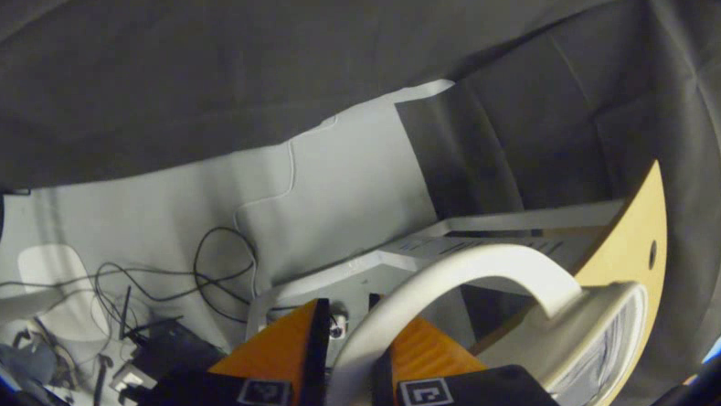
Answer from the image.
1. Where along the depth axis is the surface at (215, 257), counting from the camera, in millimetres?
approx. 720 mm
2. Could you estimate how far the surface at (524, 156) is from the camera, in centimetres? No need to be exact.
approx. 86 cm
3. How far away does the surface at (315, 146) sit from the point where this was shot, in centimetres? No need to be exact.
approx. 90 cm
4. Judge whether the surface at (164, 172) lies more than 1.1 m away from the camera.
no
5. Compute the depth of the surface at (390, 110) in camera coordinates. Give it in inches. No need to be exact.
approx. 40 in
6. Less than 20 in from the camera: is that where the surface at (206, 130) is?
no
